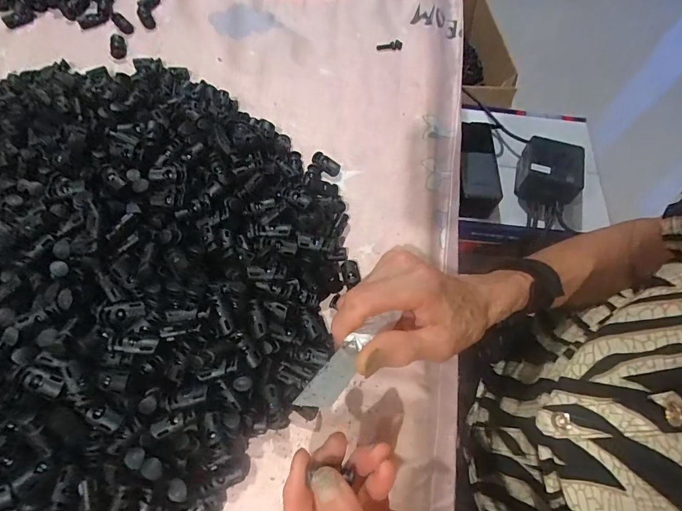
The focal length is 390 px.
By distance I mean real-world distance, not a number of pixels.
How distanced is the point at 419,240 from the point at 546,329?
0.168 m

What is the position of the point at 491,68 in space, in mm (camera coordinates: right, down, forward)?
(442, -547, 1137)

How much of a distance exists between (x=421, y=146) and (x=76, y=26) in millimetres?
408

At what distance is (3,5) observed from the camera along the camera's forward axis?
45.1 cm

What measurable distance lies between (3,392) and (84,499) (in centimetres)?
7.6

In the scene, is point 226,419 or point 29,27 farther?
point 29,27

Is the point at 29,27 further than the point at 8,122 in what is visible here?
Yes

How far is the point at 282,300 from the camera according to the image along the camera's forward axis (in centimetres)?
28.6

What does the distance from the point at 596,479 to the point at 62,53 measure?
0.624 metres

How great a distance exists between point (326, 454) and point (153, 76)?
1.236 ft

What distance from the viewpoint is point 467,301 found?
0.269m

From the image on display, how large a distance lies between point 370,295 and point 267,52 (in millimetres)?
325

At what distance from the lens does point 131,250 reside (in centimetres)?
26.9

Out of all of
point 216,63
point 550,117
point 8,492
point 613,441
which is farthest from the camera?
point 550,117

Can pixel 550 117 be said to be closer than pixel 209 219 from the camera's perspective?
No

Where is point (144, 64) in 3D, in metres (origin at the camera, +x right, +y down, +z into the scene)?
(-0.202, -0.197, 0.414)

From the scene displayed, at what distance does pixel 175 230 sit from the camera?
286mm

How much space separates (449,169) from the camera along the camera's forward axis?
398 millimetres

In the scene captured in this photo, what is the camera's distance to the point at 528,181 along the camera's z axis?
528 mm

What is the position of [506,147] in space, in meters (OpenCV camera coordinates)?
(0.255, -0.167, 0.597)

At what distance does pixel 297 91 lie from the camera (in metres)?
0.419

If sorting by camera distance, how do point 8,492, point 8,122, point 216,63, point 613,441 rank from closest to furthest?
point 8,492 < point 613,441 < point 8,122 < point 216,63

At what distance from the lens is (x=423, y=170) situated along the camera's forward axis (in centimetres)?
37.5
